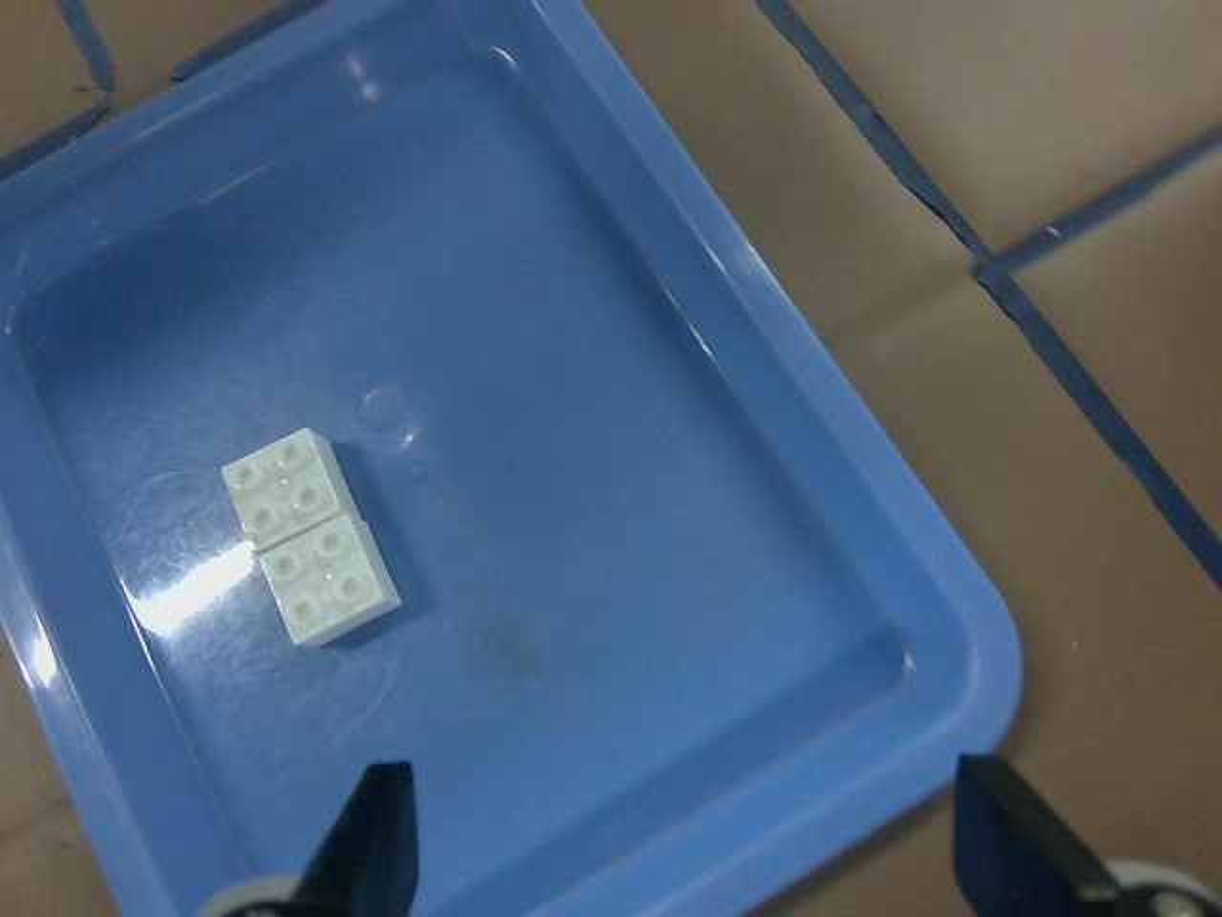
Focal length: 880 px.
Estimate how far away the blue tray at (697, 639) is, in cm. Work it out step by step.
True size ≈ 26.2 cm
Edges: (46, 727), (795, 313)
Size in pixels = √((795 - 46)² + (727 - 313)²) = 856 px
Distance from the camera = focal length × true size / size in pixels = 880 × 26.2 / 856 = 26.9 cm
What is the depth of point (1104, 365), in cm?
29.9
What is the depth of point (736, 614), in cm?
28.8
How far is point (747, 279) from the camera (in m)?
0.279
